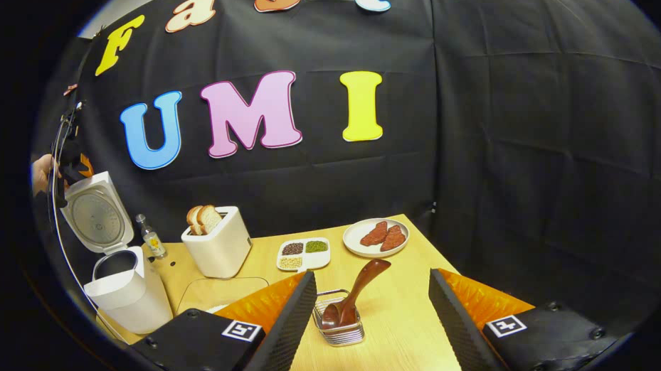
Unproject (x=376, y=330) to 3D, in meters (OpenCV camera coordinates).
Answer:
(0.071, 0.321, 0.349)

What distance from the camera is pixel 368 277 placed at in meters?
0.312

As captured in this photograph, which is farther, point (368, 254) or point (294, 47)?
point (294, 47)

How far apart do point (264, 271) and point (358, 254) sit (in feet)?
0.906

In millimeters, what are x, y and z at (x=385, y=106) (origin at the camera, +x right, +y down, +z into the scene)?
(210, -350, 825)

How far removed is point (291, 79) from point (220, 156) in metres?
0.402

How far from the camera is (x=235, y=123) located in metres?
0.744

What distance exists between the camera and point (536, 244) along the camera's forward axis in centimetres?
53.7

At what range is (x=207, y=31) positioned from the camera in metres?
0.584

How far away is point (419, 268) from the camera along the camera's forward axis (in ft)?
1.667

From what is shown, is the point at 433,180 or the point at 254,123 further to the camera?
the point at 433,180

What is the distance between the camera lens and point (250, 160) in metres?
0.797

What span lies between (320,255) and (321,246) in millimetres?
46

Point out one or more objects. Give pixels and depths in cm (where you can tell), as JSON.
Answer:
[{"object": "small clear glass bottle", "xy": [151, 238]}, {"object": "light wooden table", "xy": [404, 331], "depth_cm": 33.1}]

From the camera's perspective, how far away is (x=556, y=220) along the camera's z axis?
0.461 meters

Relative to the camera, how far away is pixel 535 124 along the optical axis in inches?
19.33

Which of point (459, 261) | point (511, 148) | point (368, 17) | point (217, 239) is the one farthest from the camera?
point (459, 261)

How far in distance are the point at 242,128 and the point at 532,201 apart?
1.069 metres
